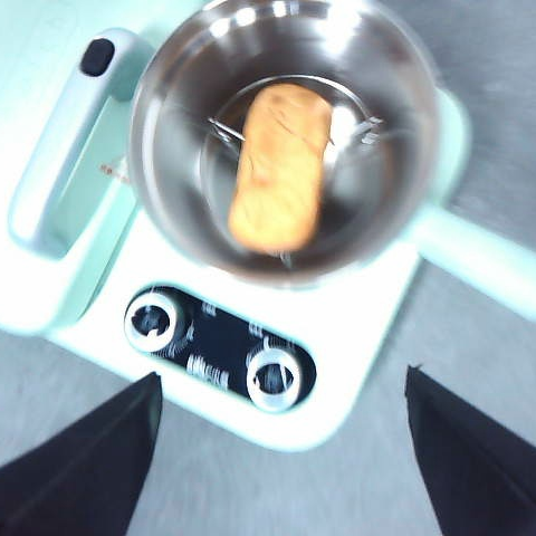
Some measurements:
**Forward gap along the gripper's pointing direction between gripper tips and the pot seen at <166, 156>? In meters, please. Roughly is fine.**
0.16 m in the pointing direction.

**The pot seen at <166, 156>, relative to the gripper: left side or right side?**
The answer is left.

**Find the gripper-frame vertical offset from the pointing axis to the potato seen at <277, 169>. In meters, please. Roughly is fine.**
The gripper should go 0.03 m up.

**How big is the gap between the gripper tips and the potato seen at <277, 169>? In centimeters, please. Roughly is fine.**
Around 15 cm to the potato seen at <277, 169>.

